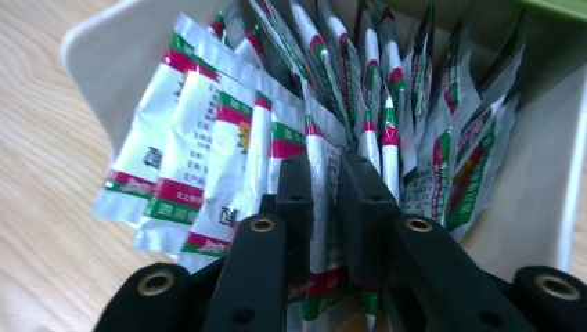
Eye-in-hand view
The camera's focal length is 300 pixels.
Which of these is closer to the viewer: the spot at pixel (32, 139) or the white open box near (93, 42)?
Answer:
The white open box near (93, 42).
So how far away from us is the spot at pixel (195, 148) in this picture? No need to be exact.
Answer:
~0.11 metres.
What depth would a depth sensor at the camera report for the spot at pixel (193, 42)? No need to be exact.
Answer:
~0.12 metres.
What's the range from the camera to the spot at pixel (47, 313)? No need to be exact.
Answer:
~0.15 metres.
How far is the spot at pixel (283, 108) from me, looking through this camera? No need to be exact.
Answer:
~0.12 metres.
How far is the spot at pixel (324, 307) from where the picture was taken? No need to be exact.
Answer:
~0.09 metres.
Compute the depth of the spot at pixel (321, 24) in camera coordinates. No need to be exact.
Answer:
~0.14 metres.
